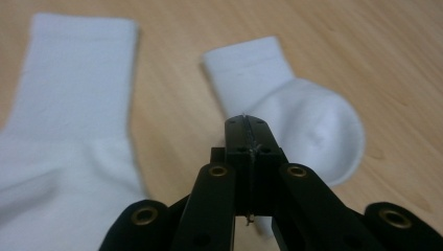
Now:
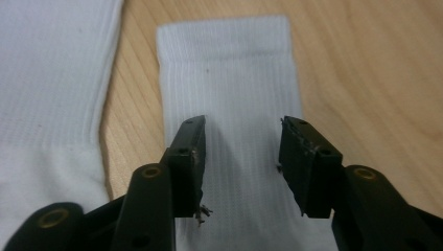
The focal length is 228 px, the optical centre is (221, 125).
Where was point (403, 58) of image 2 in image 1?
[320, 71]
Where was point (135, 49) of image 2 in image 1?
[146, 73]
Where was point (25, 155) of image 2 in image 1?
[73, 148]
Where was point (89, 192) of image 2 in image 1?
[124, 169]
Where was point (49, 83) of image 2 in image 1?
[87, 97]
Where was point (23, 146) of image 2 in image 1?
[71, 142]
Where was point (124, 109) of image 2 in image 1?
[143, 112]
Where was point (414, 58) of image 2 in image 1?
[326, 70]
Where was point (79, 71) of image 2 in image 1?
[109, 88]
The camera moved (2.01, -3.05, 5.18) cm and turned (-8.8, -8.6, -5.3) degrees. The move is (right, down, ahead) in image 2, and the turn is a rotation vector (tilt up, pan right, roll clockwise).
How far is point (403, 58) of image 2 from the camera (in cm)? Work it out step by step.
Match in image 1: (320, 71)
Lens distortion: small
Without the rotation = (320, 71) rotated by (8.8, 8.6, 5.3) degrees = (377, 38)
Shift in x = 377 - 403 = -26 px
Pixels from centre = 377 - 221 = 156 px
Depth = (focal length × move right - pixels from centre × move ahead) / shift = (228 × 2.01 - 156 × 5.18) / (-26) = (458.28 - 808.08) / (-26) = -349.8 / (-26) = 13.5 cm
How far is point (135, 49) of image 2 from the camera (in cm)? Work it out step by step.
Match in image 1: (146, 73)
Lens distortion: small
Without the rotation = (146, 73) rotated by (8.8, 8.6, 5.3) degrees = (186, 32)
Shift in x = 186 - 135 = 51 px
Pixels from centre = 186 - 221 = -35 px
Depth = (focal length × move right - pixels from centre × move ahead) / shift = (228 × 2.01 - (-35) × 5.18) / 51 = (458.28 - (-181.3)) / 51 = 639.58 / 51 = 12.5 cm
